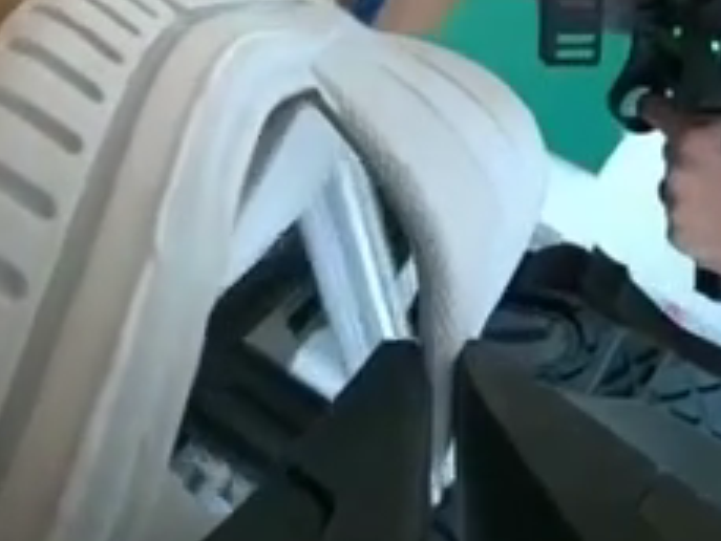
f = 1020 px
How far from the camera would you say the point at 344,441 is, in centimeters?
It's roughly 8.1 cm from the lens.

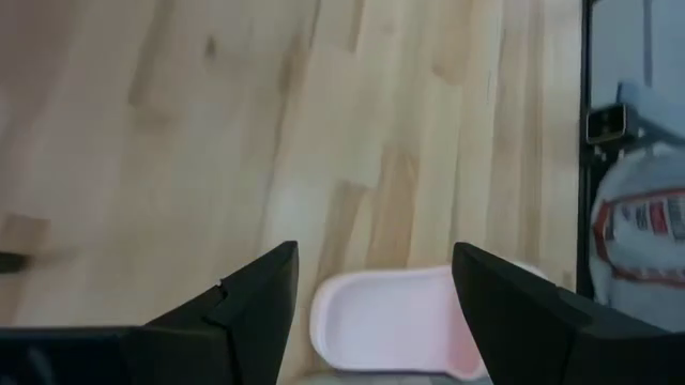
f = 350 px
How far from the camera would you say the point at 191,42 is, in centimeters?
It's roughly 28.9 cm from the lens.

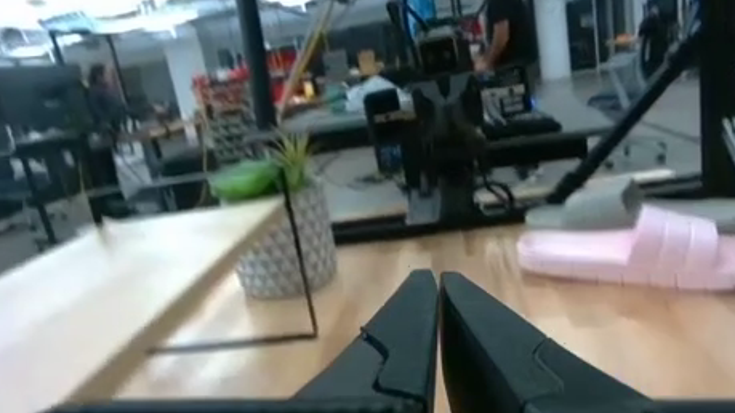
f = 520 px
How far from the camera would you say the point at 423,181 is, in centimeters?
It's roughly 71.1 cm from the lens.

